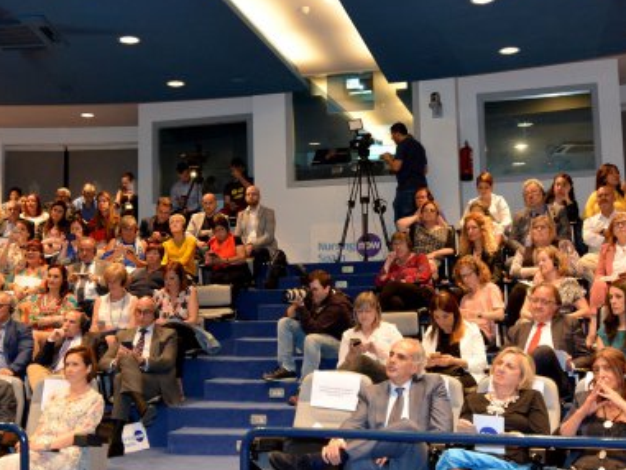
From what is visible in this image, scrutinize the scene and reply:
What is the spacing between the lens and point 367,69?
11.2 m

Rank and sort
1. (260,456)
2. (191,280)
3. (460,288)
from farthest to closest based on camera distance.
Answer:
1. (191,280)
2. (460,288)
3. (260,456)

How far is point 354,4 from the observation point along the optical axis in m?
7.86

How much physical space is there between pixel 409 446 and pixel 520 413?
25.7 inches

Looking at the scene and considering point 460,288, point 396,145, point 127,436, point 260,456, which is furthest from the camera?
point 396,145

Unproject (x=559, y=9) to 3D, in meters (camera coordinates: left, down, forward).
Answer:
(-2.15, -1.97, 8.07)

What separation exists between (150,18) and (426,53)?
2.95m

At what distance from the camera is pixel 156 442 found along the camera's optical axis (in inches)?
246

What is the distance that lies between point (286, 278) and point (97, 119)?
18.2 ft

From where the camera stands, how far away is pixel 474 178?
414 inches

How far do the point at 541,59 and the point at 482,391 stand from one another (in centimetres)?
543

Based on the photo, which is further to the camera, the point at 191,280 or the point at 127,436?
the point at 191,280

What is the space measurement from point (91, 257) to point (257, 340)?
84.3 inches

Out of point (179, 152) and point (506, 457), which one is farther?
point (179, 152)

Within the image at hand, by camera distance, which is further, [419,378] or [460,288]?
[460,288]

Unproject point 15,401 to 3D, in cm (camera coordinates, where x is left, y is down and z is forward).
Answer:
(183, 103, 556)

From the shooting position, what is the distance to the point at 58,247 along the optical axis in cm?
908

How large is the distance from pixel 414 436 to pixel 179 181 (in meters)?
8.74

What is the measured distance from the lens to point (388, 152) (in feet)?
35.8

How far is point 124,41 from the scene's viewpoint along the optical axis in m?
8.75

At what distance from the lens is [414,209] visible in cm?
986

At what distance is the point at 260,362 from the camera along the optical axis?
6911 millimetres

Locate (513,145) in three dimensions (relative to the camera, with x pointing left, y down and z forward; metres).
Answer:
(-2.29, -1.02, 10.55)
